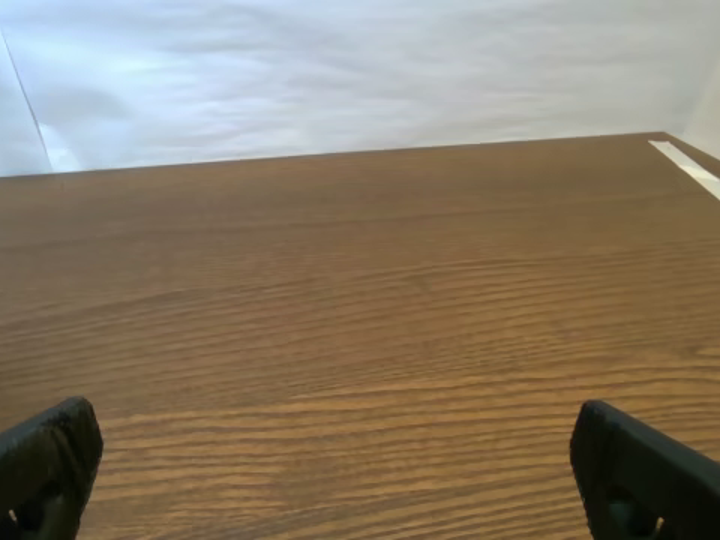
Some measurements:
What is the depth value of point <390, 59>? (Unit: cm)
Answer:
57.0 centimeters, roughly.
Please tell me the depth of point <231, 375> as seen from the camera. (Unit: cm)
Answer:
The depth is 31.9 centimeters.
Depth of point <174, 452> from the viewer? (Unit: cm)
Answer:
Depth: 27.2 centimeters.
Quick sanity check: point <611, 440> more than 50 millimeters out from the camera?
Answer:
Yes.
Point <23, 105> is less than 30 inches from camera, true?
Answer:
Yes.
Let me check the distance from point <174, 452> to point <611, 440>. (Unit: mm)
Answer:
Just about 250 millimeters.
